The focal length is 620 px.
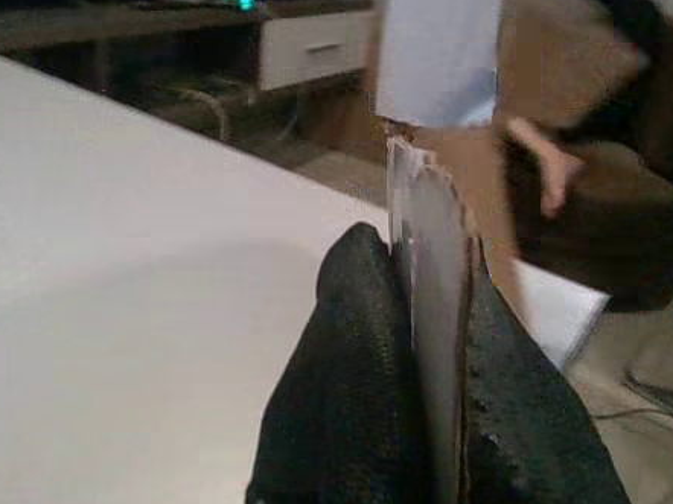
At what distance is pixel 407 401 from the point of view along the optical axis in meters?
0.064

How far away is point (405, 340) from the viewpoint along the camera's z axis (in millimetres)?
71

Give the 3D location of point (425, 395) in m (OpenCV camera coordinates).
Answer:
(0.010, 0.015, 0.066)

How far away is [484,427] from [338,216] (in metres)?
0.362

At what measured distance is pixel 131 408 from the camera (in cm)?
26.0

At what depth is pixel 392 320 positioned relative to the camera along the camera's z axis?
0.236 ft

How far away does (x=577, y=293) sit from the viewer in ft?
1.170

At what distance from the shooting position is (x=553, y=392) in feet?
0.218

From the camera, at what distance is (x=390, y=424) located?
0.061 m

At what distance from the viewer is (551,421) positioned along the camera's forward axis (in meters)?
0.063

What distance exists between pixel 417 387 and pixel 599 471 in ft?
0.064

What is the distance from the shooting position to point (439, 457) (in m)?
0.063

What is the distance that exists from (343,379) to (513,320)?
21 mm

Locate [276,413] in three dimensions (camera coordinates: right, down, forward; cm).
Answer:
(-0.6, 1.8, 6.9)

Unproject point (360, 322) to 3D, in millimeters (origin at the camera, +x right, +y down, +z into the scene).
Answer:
(3, 8, 71)
